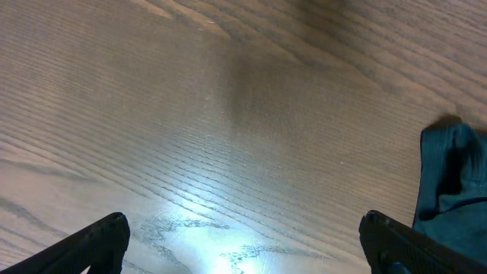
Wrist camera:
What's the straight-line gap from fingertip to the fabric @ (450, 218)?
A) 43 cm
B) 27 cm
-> B)
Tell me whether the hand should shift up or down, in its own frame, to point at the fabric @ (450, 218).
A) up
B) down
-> B)
